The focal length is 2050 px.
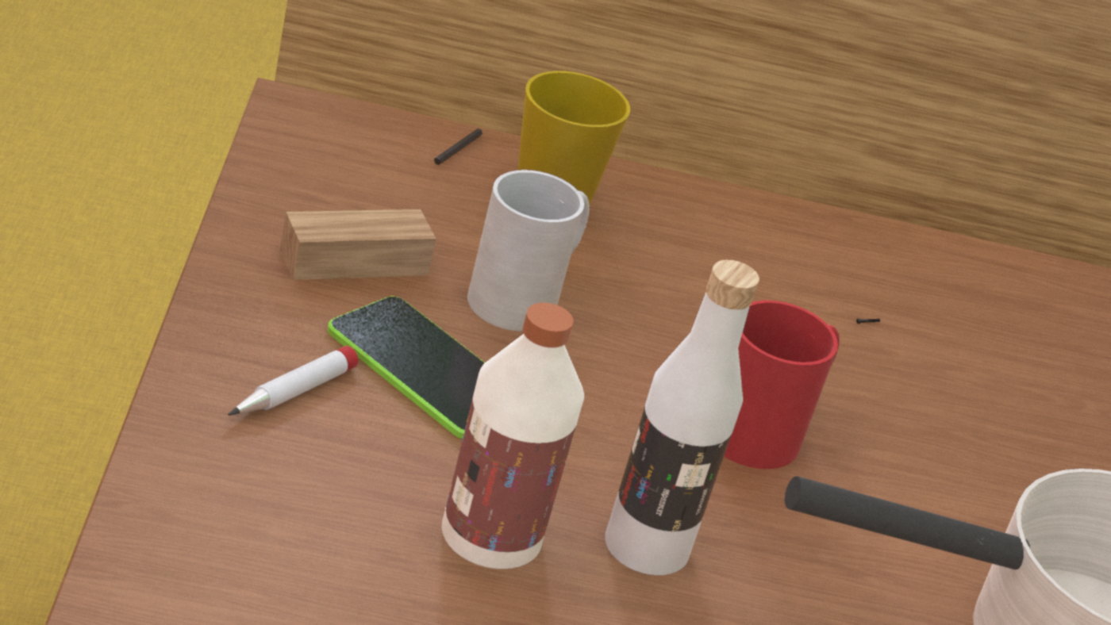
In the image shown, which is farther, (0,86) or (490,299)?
(0,86)

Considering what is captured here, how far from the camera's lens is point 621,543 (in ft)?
4.543

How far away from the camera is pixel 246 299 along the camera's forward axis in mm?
1541

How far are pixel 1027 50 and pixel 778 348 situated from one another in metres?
0.651

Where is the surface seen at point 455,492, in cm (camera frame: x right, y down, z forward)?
(-6.6, 11.9, 134.9)

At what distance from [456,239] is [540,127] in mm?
114

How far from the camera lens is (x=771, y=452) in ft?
4.926

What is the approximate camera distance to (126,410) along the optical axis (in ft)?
8.519

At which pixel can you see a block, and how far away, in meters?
(357,243), 1.575 meters

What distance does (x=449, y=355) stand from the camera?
1.525 meters

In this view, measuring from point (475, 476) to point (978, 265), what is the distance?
0.670m

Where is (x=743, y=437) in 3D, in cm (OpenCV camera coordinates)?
(13.7, 9.1, 149.6)

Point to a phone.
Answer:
(413, 358)

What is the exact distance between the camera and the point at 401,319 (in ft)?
5.083

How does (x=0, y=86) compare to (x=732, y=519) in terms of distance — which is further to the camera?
(x=0, y=86)

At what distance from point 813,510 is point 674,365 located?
127mm

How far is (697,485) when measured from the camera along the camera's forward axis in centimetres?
134.7

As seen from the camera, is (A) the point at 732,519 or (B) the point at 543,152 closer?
(A) the point at 732,519

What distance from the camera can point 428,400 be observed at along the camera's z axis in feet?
4.843
